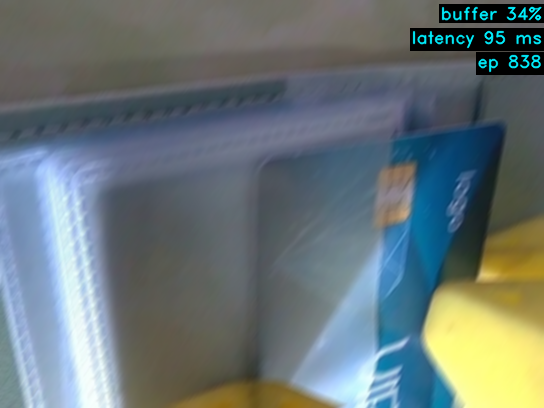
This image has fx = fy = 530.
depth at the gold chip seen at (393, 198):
0.09 meters
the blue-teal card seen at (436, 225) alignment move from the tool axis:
right 0.03 meters and up 0.02 meters
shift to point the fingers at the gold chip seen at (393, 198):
right 0.02 meters and up 0.03 meters
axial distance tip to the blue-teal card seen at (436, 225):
0.02 meters
